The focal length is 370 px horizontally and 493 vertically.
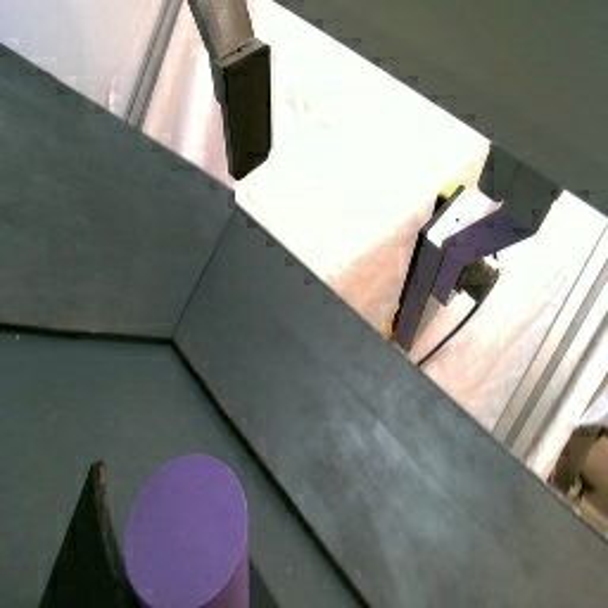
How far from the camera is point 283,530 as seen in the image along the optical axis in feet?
1.168

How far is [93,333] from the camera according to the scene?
0.398 meters

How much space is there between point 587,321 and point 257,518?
0.422 meters

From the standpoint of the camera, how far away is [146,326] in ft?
1.481

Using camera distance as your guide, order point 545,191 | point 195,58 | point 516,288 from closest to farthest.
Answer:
1. point 545,191
2. point 516,288
3. point 195,58

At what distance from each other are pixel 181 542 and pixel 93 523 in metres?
0.062

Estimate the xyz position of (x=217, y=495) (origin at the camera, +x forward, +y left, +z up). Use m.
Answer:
(0.161, 0.035, -0.061)

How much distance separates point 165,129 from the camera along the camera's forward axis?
86.0 cm

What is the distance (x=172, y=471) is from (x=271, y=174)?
58.4cm

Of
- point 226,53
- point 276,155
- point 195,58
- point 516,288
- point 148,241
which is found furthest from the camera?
point 195,58

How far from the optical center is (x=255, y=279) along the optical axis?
0.536 metres

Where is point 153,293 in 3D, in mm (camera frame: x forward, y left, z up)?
(465, 180, 13)

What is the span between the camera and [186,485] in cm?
16.2

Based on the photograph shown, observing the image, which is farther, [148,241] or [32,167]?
[148,241]

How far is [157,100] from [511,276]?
80.3cm

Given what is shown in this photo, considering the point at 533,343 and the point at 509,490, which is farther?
the point at 533,343

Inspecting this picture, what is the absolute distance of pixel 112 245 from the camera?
42.5cm

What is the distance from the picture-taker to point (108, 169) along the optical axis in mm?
430

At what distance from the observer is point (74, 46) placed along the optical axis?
0.836 m

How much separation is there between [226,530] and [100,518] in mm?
72

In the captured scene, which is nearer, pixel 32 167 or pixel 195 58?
pixel 32 167

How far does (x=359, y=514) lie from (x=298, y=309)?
0.214 meters

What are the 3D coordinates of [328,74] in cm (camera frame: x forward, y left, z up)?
(66.9, -5.8, 31.5)
